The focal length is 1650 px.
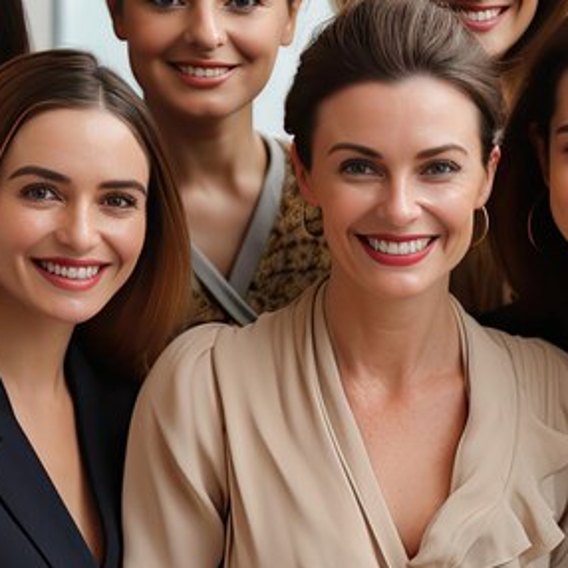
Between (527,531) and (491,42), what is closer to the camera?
(527,531)

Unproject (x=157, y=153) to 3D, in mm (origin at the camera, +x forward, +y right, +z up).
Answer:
(2255, -170, 176)

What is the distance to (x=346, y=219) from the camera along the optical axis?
6.91 feet

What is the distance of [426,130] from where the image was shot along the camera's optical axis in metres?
2.09

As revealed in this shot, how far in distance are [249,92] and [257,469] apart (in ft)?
2.50

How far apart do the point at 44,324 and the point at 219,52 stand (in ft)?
1.91

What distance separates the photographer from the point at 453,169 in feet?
6.96

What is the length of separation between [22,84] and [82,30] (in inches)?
80.8

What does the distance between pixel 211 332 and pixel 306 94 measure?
0.35m

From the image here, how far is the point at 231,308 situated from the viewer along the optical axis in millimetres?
2604

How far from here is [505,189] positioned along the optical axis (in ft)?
8.27

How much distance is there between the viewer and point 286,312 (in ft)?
7.43

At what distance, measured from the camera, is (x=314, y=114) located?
7.12 feet

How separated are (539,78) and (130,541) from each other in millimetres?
896

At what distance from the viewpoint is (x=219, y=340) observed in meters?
2.21

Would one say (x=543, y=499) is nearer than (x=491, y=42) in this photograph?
Yes

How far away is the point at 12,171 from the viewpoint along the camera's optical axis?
84.6 inches

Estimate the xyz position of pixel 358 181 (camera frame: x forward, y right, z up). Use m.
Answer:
(2.12, 0.10, 0.13)

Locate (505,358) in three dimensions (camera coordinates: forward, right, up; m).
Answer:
(2.28, 0.31, -0.10)

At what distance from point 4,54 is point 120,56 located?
1595mm
